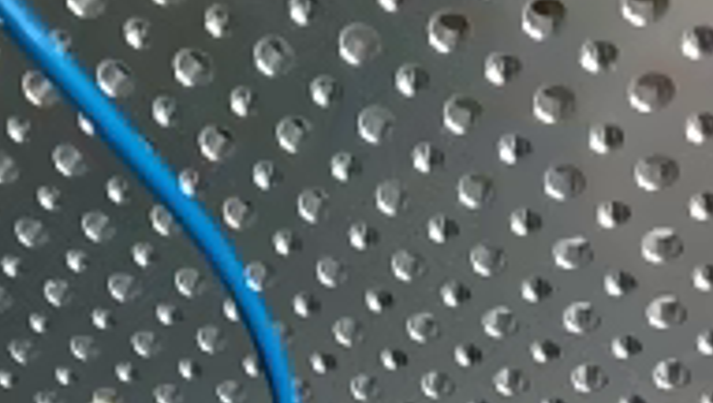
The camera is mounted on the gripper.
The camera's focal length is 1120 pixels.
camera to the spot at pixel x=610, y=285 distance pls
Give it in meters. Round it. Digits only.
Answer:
0.28
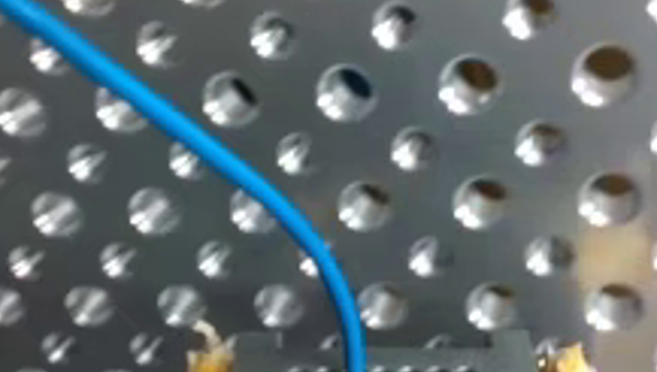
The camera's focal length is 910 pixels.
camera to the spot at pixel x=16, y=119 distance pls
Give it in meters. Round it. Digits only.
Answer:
0.17
